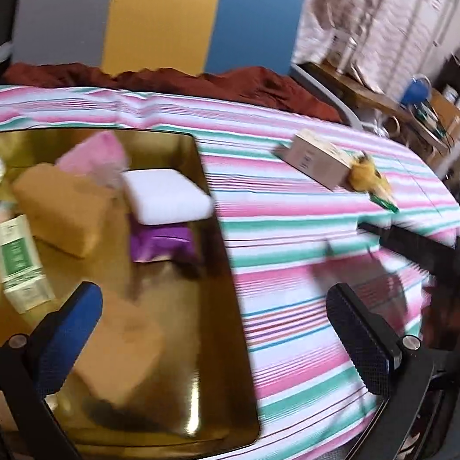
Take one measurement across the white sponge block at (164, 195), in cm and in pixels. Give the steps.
Physical size ≈ 6.1 cm
Edge pixels: (128, 199), (203, 192)
Apparent size = √((203 - 128)² + (199 - 192)²) = 75 px
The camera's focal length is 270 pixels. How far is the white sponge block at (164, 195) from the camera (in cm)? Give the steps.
Depth = focal length · physical size / apparent size = 270 · 6.1 / 75 = 22.0 cm
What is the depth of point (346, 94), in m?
0.97
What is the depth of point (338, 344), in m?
0.20
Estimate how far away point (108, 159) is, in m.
0.23
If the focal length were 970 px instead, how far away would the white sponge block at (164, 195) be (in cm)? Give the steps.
Depth = focal length · physical size / apparent size = 970 · 6.1 / 75 = 78.9 cm
